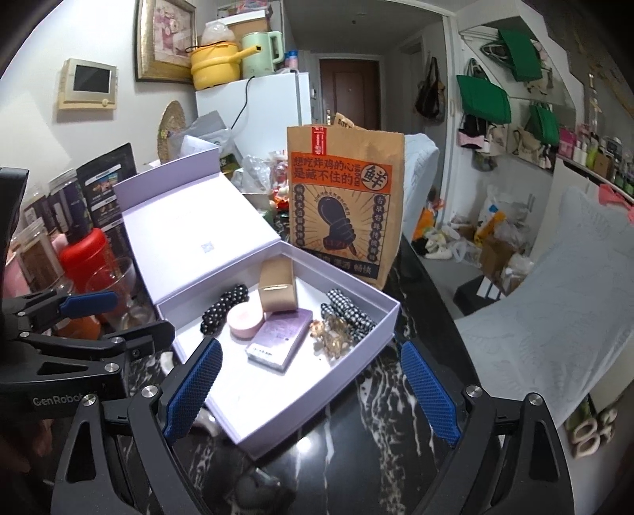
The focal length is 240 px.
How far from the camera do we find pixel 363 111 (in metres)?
3.110

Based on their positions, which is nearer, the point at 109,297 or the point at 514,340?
the point at 109,297

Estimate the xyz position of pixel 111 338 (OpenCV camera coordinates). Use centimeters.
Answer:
(-10.3, 3.5, 9.0)

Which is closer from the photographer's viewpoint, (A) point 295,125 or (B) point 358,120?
(A) point 295,125

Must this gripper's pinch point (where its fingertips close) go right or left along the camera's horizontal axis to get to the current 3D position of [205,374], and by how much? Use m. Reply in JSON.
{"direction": "left", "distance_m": 0.047}

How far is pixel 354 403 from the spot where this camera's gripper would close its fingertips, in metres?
0.146

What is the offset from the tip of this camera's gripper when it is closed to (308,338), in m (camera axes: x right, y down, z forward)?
(-0.006, 0.048, 0.165)

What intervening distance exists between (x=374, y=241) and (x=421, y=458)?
26.6 centimetres

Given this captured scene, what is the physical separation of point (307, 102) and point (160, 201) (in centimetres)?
79.5

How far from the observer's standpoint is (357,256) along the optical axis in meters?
0.339

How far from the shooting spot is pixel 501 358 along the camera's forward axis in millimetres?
479

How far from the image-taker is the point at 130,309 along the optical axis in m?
0.265

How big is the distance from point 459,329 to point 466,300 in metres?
0.710

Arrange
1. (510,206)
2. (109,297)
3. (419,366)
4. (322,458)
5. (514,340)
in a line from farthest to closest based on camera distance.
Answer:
(510,206) → (514,340) → (322,458) → (109,297) → (419,366)

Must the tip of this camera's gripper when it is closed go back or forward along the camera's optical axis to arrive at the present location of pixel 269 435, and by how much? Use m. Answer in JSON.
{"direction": "forward", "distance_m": 0.043}

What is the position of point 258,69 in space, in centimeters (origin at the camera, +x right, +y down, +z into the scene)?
(-22.9, -85.7, 76.0)

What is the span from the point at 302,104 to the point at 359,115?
295.4 cm

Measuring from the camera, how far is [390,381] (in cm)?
24.1

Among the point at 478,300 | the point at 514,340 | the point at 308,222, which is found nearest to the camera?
the point at 308,222

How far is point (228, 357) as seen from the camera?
0.275 meters

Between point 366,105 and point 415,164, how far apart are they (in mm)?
3481

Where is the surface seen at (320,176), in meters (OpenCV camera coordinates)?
(0.011, -0.123, 0.304)

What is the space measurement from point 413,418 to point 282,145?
3.416 feet

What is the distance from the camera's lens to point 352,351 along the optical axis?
0.214 metres

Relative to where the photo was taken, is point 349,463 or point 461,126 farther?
point 461,126

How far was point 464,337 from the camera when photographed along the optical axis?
571mm

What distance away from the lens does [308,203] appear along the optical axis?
33.6 cm
